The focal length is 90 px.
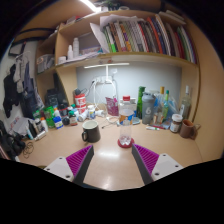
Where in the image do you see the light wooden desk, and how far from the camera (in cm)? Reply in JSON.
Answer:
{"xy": [110, 165], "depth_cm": 32.8}

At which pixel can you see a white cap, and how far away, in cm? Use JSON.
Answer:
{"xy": [176, 117], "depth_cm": 46.5}

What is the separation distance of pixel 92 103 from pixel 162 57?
81.2 centimetres

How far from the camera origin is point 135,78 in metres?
0.775

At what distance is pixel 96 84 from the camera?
0.892m

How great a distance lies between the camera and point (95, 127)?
0.452m

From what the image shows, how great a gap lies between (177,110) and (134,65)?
552 mm

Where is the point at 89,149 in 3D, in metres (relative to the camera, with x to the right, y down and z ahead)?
(-0.036, 0.059, 0.124)

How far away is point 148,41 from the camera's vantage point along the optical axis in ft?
1.150

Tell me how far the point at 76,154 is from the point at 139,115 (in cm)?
64.7

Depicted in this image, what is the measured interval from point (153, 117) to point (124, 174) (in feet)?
1.447

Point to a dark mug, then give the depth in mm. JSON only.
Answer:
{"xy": [91, 131], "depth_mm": 442}

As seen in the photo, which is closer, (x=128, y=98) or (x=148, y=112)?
(x=128, y=98)

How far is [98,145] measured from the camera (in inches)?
17.58

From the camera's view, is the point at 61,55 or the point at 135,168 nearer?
the point at 135,168

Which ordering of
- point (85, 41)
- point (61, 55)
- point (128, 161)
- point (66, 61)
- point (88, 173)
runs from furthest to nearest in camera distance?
point (85, 41) > point (61, 55) > point (66, 61) > point (128, 161) > point (88, 173)

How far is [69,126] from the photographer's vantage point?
2.044ft

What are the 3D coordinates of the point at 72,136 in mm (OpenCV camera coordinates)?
(-262, 164, 514)

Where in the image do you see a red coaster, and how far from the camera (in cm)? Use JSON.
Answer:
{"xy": [125, 146], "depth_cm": 42.1}

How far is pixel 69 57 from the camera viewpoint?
472 mm

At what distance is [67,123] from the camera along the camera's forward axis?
0.639 meters
